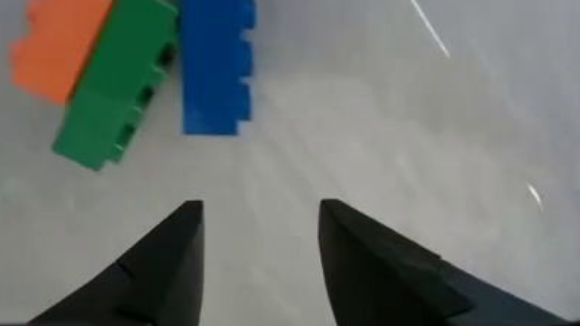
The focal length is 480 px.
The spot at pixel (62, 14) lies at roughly 14.6 cm from the camera.
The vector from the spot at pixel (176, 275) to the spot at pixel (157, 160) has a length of 14.0 cm.
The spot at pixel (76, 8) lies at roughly 14.6 cm from the camera.
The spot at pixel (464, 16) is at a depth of 18.9 cm.
